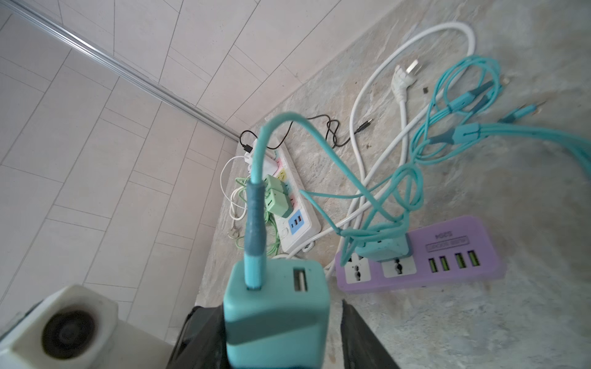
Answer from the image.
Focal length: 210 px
### If the wrist camera were aimed at the purple power strip at <448, 255>, which way should it pan to aim at the teal charger plug at <275, 307>, right or left?
Left.

### Making a collage where they overlap and the real depth order is kept, which of the purple power strip at <448, 255> or the teal charger plug at <275, 307> goes behind?
The purple power strip.

### Pulling a string tight with the purple power strip at <448, 255> as the anchor and the teal charger plug at <275, 307> as the far end, which way does it stretch in the image, right or left?
Left.

